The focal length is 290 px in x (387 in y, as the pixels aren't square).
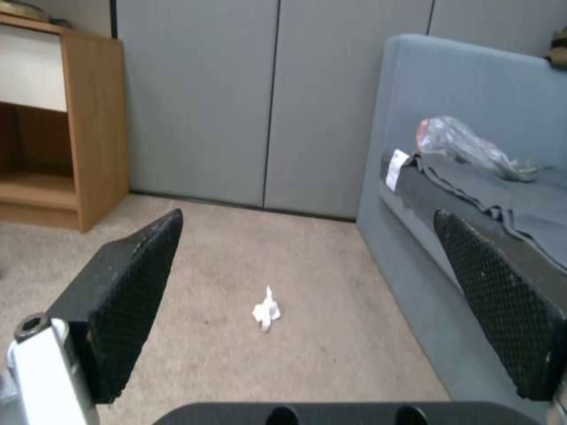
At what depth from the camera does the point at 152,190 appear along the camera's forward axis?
48.53 inches

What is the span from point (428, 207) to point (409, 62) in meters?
0.503

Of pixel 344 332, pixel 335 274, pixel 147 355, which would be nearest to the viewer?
pixel 147 355

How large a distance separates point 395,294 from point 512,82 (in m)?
0.742

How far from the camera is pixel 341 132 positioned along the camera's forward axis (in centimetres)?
122.4

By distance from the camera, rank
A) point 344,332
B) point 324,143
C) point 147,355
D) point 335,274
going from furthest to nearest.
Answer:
point 324,143 > point 335,274 > point 344,332 > point 147,355

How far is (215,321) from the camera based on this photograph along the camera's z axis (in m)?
0.670

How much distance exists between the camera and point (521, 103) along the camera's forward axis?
1031mm

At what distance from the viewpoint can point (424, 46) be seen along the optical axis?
996 millimetres

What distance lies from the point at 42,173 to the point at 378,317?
1.207 metres

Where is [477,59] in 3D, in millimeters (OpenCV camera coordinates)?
(684, -406, 1005)

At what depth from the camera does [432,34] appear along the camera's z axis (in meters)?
1.138

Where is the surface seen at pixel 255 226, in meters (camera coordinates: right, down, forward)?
(-0.112, 0.042, 1.125)

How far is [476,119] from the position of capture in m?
1.039

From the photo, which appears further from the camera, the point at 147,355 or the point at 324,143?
the point at 324,143

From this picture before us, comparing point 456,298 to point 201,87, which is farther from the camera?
point 201,87

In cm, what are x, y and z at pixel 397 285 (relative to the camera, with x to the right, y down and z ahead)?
(33.1, 15.9, 83.8)

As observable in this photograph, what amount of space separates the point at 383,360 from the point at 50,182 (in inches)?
44.90

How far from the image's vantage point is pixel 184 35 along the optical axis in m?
1.073

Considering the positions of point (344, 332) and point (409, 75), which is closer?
point (344, 332)

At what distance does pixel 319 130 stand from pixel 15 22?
0.974 meters

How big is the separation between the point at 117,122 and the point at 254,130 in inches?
20.18

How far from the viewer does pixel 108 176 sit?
1.030 m
